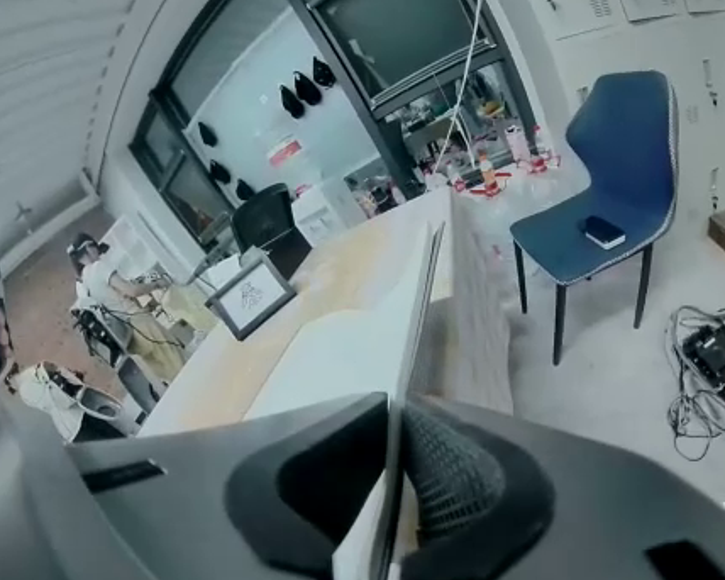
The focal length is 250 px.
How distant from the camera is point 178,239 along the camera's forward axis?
9.471 ft

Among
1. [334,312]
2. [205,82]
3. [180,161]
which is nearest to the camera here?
[334,312]

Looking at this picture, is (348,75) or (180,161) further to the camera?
(180,161)

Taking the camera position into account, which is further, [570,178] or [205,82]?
[205,82]

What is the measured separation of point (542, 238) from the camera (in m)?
0.683

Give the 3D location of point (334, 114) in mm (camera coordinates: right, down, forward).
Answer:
(-233, -1249, 1610)

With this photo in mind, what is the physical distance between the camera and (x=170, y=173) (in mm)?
2431

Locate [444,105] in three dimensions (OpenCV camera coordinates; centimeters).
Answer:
(51.5, -121.9, 138.9)

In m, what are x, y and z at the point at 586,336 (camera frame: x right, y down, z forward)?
(0.843, 0.197, 0.752)

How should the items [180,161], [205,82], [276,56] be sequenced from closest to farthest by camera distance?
[276,56] → [205,82] → [180,161]

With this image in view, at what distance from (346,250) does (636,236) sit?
0.768 metres

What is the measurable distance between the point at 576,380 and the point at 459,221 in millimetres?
759

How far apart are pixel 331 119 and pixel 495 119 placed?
119.9cm

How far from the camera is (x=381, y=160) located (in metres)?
1.763

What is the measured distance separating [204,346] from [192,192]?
275.4cm

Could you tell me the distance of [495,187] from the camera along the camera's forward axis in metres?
1.002

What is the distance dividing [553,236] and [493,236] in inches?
17.15

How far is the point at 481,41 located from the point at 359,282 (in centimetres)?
160.8

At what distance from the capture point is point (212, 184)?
2.334 metres

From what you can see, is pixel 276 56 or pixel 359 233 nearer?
pixel 359 233

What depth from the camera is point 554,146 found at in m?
0.963

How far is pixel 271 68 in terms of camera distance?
58.50 inches

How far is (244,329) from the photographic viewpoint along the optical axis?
512 millimetres
